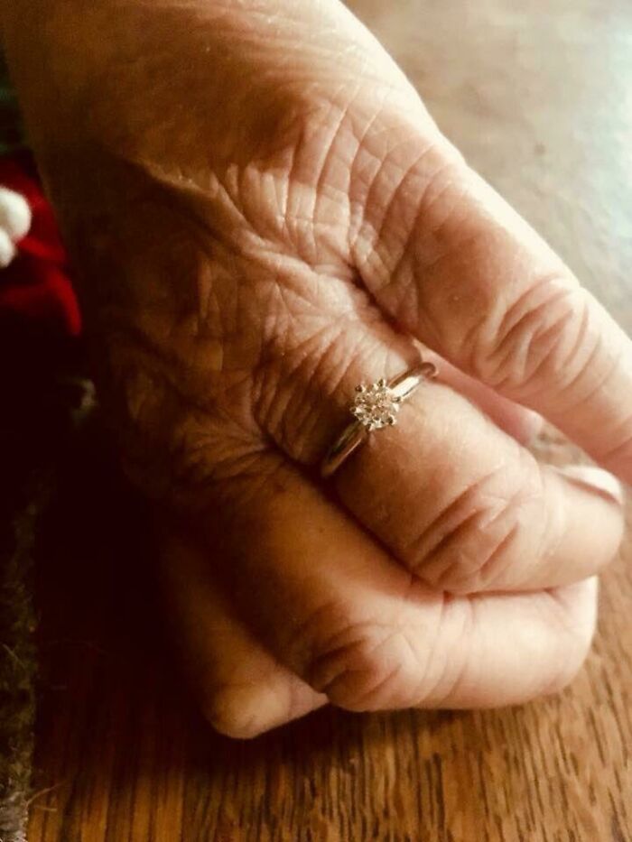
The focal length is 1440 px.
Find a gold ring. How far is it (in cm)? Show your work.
Pixel: (374, 411)
Opposite edges: (320, 475), (423, 362)
Size in the image = √((423 - 320)² + (475 - 362)²) = 153 px
Physical size ≈ 2.0 cm
Depth = focal length · physical size / size in the image = 1440 · 2.0 / 153 = 18.8 cm
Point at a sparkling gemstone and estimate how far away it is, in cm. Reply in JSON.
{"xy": [376, 405], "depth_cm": 18.7}
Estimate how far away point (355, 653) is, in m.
0.187
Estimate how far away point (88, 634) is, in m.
0.207
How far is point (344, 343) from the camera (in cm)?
19.0
